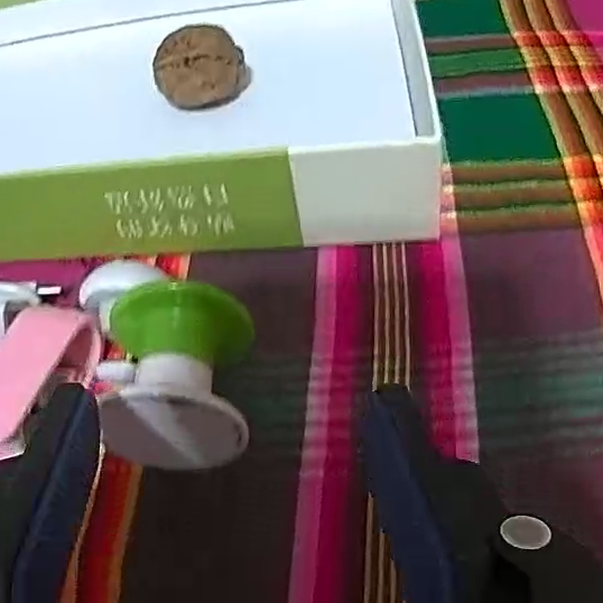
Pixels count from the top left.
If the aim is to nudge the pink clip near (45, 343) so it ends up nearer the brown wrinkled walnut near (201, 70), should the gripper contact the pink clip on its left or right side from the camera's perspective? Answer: left
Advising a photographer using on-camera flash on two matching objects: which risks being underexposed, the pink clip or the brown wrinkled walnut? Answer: the brown wrinkled walnut
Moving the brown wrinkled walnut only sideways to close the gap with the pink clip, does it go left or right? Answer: left
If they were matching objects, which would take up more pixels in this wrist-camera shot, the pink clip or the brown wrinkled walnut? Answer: the pink clip
